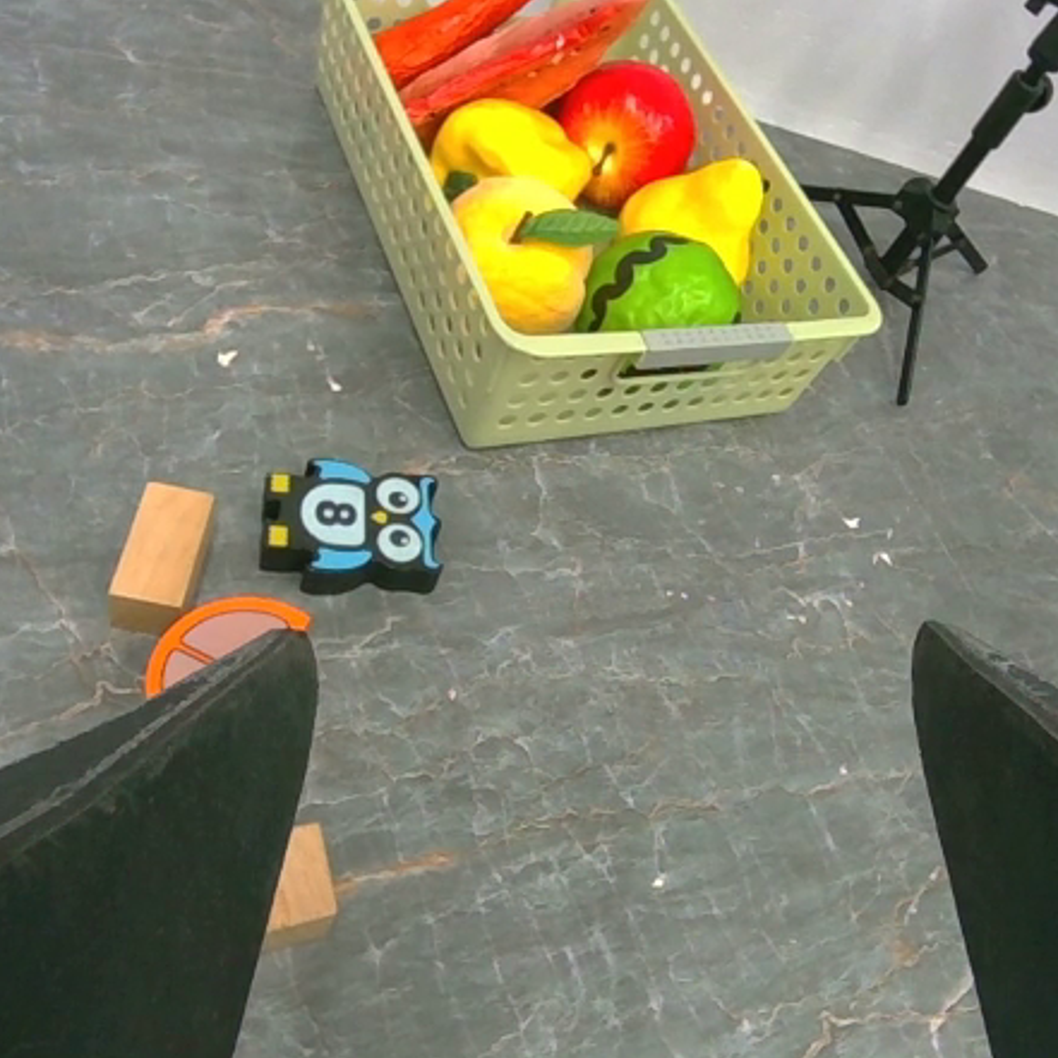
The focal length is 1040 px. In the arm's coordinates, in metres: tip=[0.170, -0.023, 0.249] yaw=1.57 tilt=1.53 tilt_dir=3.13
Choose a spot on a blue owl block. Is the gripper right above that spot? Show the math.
Blue owl block: at (349, 521)
Spot straight below the gripper: (354, 1004)
Offset right in the image ≈ -0.031 m
Offset up in the image ≈ 0.171 m
Image right, in the arm's axes = (cos(yaw), sin(yaw)) = (cos(1.57), sin(1.57)) = (0.001, 1.000)
Image up, in the arm's axes = (-sin(yaw), cos(yaw)) = (-1.000, 0.001)
Move = offset right × image right + offset up × image up = -0.031 × (0.001, 1.000) + 0.171 × (-1.000, 0.001) = (-0.171, -0.031) m
New position = tip + move = (0.170, -0.023) + (-0.171, -0.031) = (-0.001, -0.054) m
Distance to move = √((-0.171)² + (-0.031)²) = 0.174 m
Lined up (within 0.02 m)? 0.174 ≥ 0.02, so no
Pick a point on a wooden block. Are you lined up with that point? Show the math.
Wooden block: at (164, 550)
Spot straight below the gripper: (354, 1004)
Offset right in the image ≈ -0.092 m
Offset up in the image ≈ 0.138 m
Image right, in the arm's axes = (cos(yaw), sin(yaw)) = (cos(1.57), sin(1.57)) = (0.001, 1.000)
Image up, in the arm's axes = (-sin(yaw), cos(yaw)) = (-1.000, 0.001)
Move = offset right × image right + offset up × image up = -0.092 × (0.001, 1.000) + 0.138 × (-1.000, 0.001) = (-0.138, -0.092) m
New position = tip + move = (0.170, -0.023) + (-0.138, -0.092) = (0.032, -0.115) m
Distance to move = √((-0.138)² + (-0.092)²) = 0.166 m
Lined up (within 0.02 m)? 0.166 ≥ 0.02, so no
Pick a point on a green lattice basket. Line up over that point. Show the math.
Green lattice basket: at (533, 385)
Spot straight below the gripper: (354, 1004)
Offset right in the image ≈ 0.032 m
Offset up in the image ≈ 0.235 m
Image right, in the arm's axes = (cos(yaw), sin(yaw)) = (cos(1.57), sin(1.57)) = (0.001, 1.000)
Image up, in the arm's axes = (-sin(yaw), cos(yaw)) = (-1.000, 0.001)
Move = offset right × image right + offset up × image up = 0.032 × (0.001, 1.000) + 0.235 × (-1.000, 0.001) = (-0.235, 0.032) m
New position = tip + move = (0.170, -0.023) + (-0.235, 0.032) = (-0.065, 0.009) m
Distance to move = √((-0.235)² + 0.032²) = 0.237 m
Lined up before the move (within 0.02 m)? 0.237 ≥ 0.02, so no
